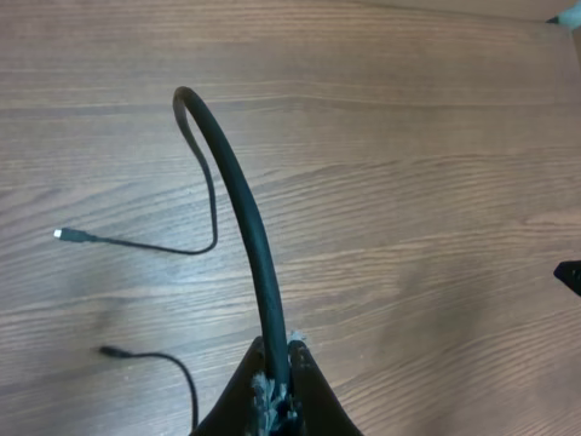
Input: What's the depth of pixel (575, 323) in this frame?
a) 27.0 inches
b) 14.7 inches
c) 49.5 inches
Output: a) 27.0 inches
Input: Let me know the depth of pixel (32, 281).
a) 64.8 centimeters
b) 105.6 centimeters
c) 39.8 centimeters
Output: c) 39.8 centimeters
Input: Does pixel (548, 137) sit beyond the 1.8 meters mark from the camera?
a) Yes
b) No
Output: b) No
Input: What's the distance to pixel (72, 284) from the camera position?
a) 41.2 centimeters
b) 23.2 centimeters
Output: a) 41.2 centimeters
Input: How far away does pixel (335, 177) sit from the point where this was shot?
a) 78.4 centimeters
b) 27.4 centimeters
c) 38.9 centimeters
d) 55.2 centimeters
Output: d) 55.2 centimeters
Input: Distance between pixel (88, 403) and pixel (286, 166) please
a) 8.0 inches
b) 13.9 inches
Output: b) 13.9 inches
